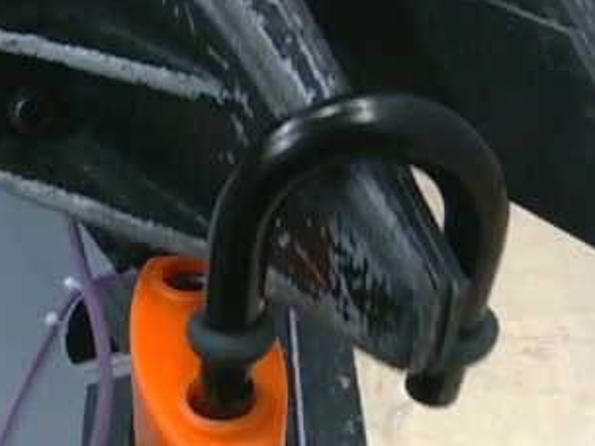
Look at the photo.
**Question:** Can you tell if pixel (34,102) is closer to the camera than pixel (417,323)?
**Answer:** no

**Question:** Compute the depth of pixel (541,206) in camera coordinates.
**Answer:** approximately 12.1 cm

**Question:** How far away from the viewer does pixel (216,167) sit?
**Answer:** approximately 10.7 cm

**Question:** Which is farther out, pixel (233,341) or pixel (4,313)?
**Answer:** pixel (4,313)

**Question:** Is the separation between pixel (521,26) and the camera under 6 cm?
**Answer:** no

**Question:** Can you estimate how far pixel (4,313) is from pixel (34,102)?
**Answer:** approximately 48.3 cm

